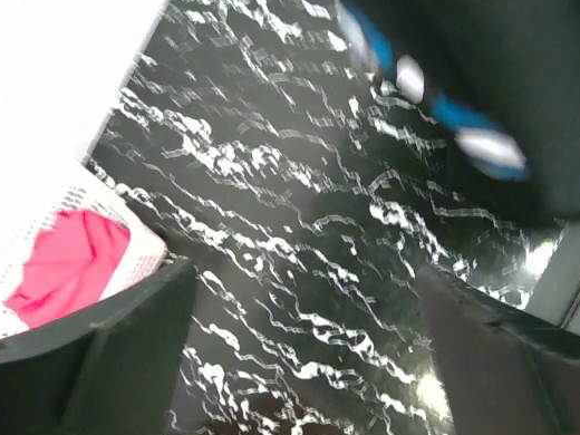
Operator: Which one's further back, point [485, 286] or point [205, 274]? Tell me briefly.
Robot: point [205, 274]
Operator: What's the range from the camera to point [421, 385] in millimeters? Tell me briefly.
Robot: 480mm from the camera.
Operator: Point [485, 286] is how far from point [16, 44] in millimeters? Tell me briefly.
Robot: Just about 680mm.
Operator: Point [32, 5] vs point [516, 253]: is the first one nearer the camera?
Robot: No.
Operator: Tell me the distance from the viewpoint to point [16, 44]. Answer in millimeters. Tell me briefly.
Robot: About 604mm from the camera.
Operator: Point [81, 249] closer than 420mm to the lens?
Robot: No.
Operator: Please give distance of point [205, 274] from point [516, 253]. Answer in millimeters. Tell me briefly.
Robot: I'd say 404mm.
